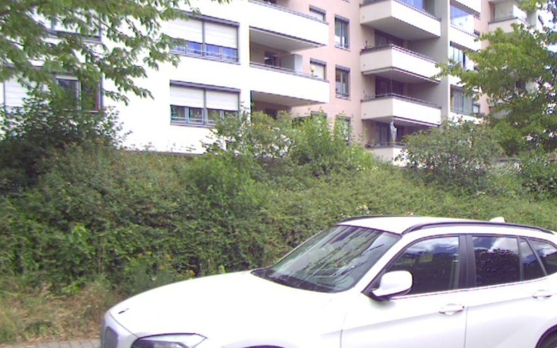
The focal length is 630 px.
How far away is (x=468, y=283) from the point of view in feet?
15.6

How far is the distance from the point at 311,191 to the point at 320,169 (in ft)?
3.50

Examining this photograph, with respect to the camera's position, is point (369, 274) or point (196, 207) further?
point (196, 207)

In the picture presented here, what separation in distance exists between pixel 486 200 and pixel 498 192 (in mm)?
999

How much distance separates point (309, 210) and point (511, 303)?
5.03 meters

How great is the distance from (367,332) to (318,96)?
27799 millimetres

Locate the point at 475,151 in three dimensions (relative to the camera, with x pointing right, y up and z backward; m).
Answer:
(3.64, 0.42, -11.45)

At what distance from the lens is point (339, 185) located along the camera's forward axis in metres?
10.7

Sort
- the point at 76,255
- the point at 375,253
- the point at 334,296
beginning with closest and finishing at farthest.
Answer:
the point at 334,296 < the point at 375,253 < the point at 76,255

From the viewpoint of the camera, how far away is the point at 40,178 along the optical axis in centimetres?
871

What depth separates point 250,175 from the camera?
1037 centimetres

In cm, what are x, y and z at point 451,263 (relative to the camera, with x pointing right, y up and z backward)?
(134, -66, -474)

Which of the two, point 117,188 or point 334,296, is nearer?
point 334,296

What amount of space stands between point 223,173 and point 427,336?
5.17m

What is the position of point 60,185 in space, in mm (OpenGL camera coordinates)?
(-2692, -159, -8321)

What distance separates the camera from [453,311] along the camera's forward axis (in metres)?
4.51

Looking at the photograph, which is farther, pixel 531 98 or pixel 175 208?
pixel 531 98

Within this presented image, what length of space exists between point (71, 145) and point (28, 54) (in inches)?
82.4

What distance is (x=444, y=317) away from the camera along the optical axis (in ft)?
14.7

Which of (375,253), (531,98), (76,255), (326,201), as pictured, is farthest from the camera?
(531,98)

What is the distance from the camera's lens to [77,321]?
293 inches

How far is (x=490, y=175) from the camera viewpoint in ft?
40.6

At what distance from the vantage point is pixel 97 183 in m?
8.50
